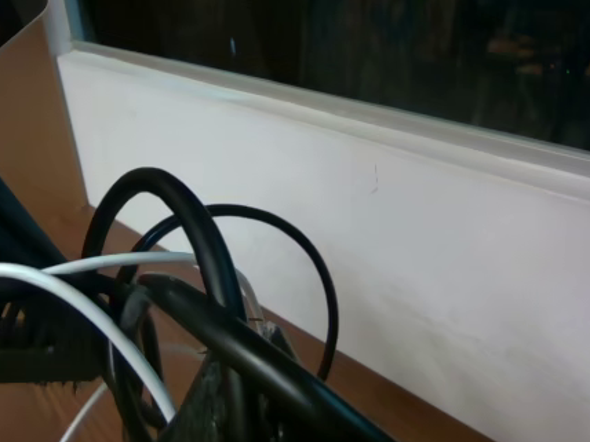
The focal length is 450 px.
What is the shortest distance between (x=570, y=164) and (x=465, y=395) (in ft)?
1.059

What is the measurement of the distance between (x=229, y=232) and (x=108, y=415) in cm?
33.0

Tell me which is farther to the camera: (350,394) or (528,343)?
(350,394)

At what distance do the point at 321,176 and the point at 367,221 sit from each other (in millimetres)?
81

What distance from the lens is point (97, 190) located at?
0.984m

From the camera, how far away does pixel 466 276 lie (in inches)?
20.87

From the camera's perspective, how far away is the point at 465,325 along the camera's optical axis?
560 mm

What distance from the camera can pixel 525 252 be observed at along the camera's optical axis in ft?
1.574

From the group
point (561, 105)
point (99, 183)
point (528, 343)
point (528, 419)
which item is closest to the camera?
point (561, 105)

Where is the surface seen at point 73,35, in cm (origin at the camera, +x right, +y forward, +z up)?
(-44.9, 85.1, 37.9)

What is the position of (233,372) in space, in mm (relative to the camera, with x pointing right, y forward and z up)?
(-10, 72, -24)

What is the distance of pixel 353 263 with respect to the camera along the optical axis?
62.1 cm

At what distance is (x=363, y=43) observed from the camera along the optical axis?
53.8 cm

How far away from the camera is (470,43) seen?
47.9cm

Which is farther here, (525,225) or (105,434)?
(105,434)

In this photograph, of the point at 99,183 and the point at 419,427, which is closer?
the point at 419,427

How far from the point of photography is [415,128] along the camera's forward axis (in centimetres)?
51.5

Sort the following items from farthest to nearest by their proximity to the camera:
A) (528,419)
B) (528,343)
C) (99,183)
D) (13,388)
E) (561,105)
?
(99,183) > (13,388) > (528,419) > (528,343) > (561,105)

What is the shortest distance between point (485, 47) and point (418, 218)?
0.191 metres

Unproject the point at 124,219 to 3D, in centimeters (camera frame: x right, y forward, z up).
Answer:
(-38.1, 96.3, 0.3)

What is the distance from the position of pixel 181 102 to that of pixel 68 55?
0.346 metres

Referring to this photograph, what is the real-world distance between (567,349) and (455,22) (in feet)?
1.176

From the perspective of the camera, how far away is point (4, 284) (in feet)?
0.350
